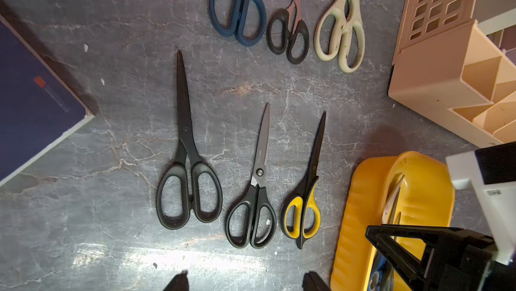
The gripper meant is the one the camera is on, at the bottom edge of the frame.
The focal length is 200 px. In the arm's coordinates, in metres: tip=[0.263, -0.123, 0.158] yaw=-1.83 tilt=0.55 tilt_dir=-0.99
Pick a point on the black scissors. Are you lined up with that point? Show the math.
Black scissors: at (282, 15)
Spot straight below the gripper: (198, 208)
Offset right in the picture ≈ 0.106 m
Offset up in the picture ≈ 0.214 m
Picture right, in the arm's axes = (cos(yaw), sin(yaw)) = (cos(-1.83), sin(-1.83)) = (-0.256, -0.967)
Picture up, in the arm's axes = (-sin(yaw), cos(yaw)) = (0.967, -0.256)
Move = offset right · picture right + offset up · picture up = 0.106 · (-0.256, -0.967) + 0.214 · (0.967, -0.256) = (0.180, -0.157) m
New position = tip + move = (0.263, -0.123) + (0.180, -0.157) = (0.443, -0.280) m
Distance to move = √(0.180² + (-0.157)²) = 0.239 m
Lined up (within 0.02 m)? 0.239 ≥ 0.02, so no
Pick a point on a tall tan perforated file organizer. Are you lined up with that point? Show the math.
Tall tan perforated file organizer: at (455, 79)
Spot straight below the gripper: (198, 208)
Offset right in the picture ≈ 0.301 m
Offset up in the picture ≈ 0.142 m
Picture right, in the arm's axes = (cos(yaw), sin(yaw)) = (cos(-1.83), sin(-1.83)) = (-0.256, -0.967)
Picture up, in the arm's axes = (-sin(yaw), cos(yaw)) = (0.967, -0.256)
Move = offset right · picture right + offset up · picture up = 0.301 · (-0.256, -0.967) + 0.142 · (0.967, -0.256) = (0.060, -0.327) m
New position = tip + move = (0.263, -0.123) + (0.060, -0.327) = (0.323, -0.450) m
Distance to move = √(0.060² + (-0.327)²) = 0.332 m
Lined up (within 0.02 m)? 0.332 ≥ 0.02, so no
